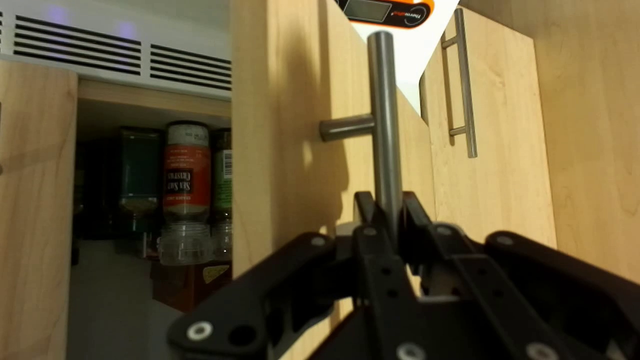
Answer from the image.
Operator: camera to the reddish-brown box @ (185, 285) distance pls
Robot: 0.438 metres.
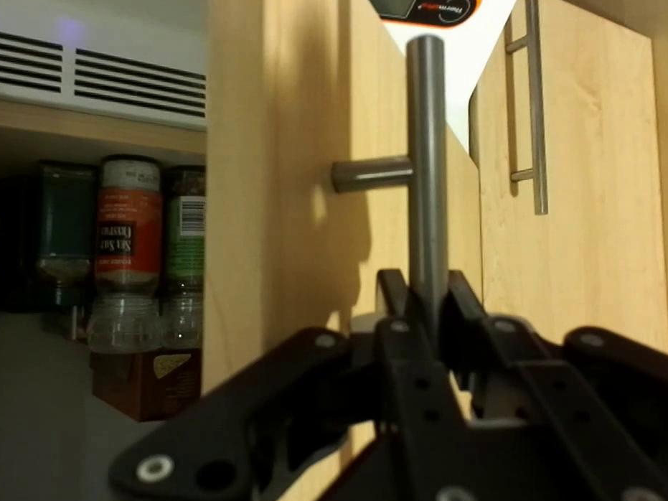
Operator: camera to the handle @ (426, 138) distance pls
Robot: 0.163 metres.
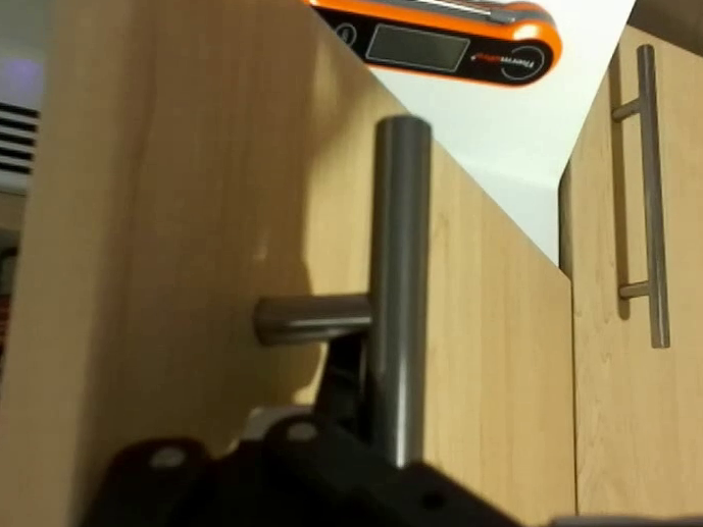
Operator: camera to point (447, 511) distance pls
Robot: 0.088 metres.
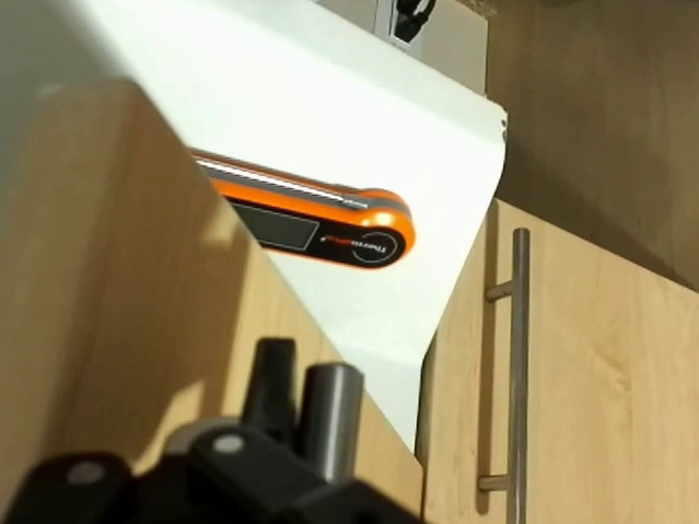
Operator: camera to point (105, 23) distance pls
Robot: 0.311 metres.
